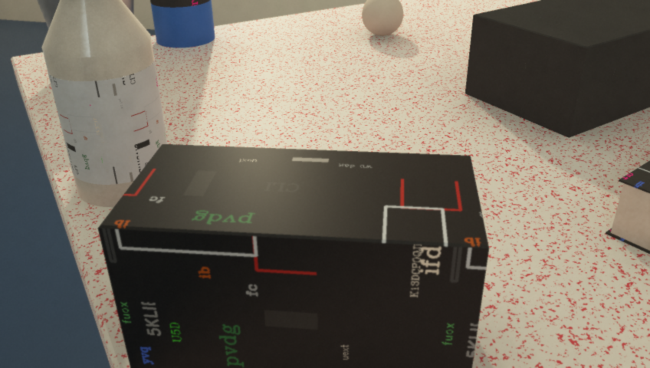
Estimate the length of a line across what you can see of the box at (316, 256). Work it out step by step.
Physical size ≈ 12.8 cm
Endpoints: (104, 256), (487, 256)
Size in the image = 487 - 104 = 383 px
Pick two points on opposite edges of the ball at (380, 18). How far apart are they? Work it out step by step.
Physical size ≈ 4.1 cm
Endpoints: (362, 18), (402, 18)
Size in the image = 402 - 362 = 40 px
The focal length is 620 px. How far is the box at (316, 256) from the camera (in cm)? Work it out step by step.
Depth = focal length * physical size / size in the image = 620 * 12.8 / 383 = 20.7 cm
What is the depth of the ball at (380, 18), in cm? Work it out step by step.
Depth = focal length * physical size / size in the image = 620 * 4.1 / 40 = 63.5 cm
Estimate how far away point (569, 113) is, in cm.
42.2
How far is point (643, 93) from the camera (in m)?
0.46
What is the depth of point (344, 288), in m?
0.21
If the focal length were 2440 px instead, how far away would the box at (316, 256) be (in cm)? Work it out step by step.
Depth = focal length * physical size / size in the image = 2440 * 12.8 / 383 = 81.5 cm
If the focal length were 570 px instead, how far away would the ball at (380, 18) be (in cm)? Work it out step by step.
Depth = focal length * physical size / size in the image = 570 * 4.1 / 40 = 58.4 cm
